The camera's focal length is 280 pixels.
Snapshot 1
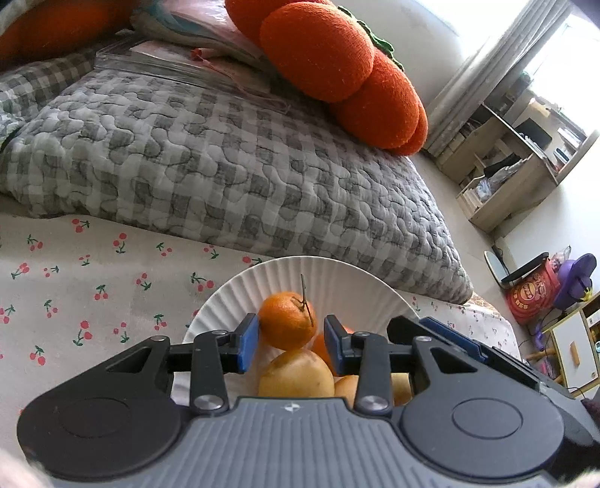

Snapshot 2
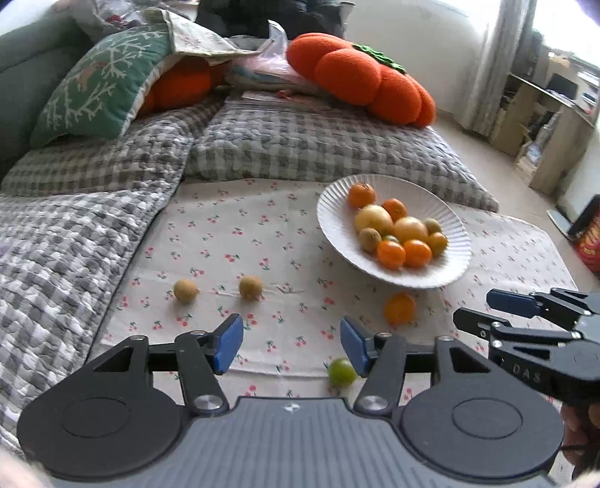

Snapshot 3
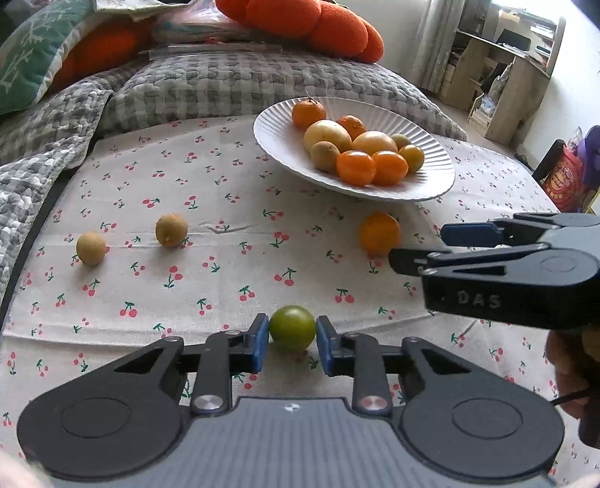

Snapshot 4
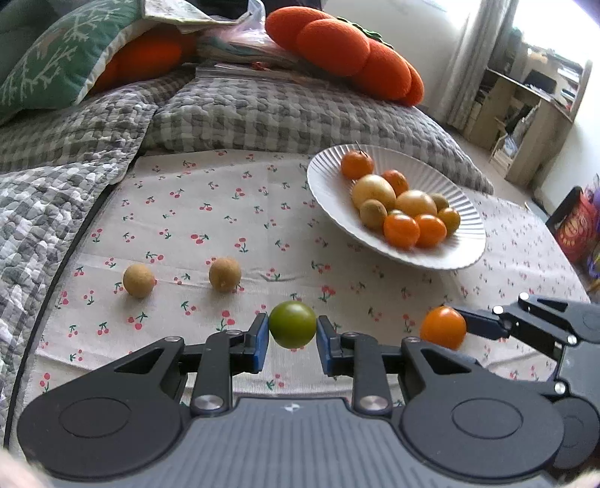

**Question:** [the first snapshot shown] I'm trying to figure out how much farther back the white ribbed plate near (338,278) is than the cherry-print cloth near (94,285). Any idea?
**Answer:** 56 millimetres

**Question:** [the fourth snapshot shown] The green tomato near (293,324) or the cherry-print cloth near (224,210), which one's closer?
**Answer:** the green tomato

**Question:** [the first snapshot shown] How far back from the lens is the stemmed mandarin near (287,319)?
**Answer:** 146 millimetres

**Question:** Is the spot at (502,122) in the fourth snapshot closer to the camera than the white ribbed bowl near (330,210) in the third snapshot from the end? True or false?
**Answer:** false

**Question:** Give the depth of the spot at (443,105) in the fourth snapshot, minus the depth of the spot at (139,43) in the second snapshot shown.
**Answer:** 1451 millimetres

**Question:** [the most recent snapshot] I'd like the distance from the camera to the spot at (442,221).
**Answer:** 267 millimetres

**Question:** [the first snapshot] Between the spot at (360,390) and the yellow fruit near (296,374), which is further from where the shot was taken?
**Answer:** the yellow fruit near (296,374)

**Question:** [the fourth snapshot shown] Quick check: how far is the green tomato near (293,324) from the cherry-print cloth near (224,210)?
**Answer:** 182 millimetres

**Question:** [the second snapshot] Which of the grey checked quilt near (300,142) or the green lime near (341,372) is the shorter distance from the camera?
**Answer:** the green lime

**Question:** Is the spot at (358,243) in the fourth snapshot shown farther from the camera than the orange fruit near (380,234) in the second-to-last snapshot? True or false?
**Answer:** true

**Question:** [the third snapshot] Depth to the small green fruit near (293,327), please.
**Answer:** 143 millimetres

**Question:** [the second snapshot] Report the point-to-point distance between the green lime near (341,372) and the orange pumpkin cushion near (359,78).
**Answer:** 484 millimetres

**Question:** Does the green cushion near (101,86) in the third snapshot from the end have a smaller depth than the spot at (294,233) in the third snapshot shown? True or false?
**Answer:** false

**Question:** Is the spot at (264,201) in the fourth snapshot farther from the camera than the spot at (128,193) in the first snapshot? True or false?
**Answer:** true

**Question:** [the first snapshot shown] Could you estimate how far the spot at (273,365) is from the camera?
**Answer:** 160 millimetres

